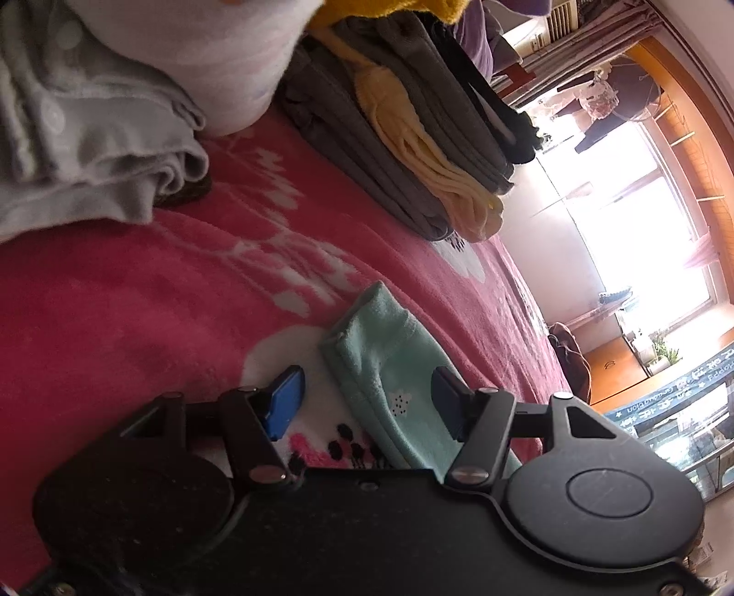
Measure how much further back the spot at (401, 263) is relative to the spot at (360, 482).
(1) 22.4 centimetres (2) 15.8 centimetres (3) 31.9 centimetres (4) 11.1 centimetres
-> 1
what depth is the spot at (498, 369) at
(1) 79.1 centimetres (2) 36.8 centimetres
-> 2
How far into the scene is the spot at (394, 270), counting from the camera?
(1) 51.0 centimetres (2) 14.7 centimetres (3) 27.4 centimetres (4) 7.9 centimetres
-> 3
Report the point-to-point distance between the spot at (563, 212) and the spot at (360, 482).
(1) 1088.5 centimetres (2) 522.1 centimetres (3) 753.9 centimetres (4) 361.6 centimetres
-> 4
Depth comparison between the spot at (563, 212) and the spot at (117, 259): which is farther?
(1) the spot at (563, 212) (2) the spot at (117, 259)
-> 1
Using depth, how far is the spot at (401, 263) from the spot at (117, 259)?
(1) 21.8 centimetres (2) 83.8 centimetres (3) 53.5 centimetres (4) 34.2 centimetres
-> 1
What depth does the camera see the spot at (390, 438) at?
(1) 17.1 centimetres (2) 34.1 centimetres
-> 1
